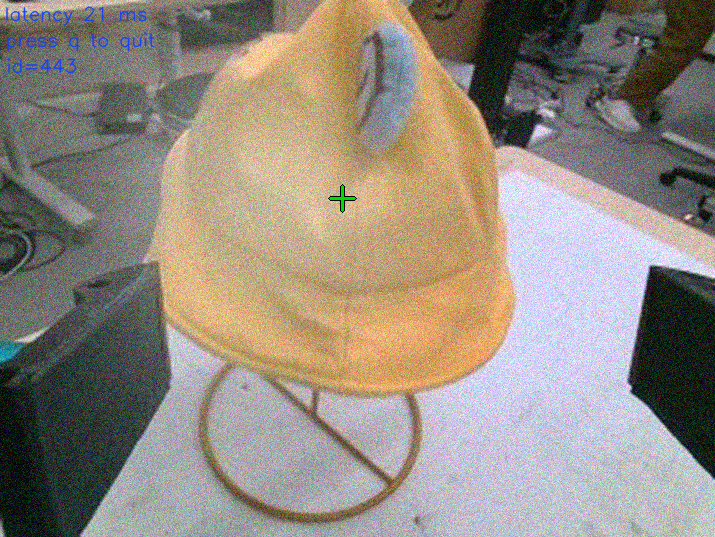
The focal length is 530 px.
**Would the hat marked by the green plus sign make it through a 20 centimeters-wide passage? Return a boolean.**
True

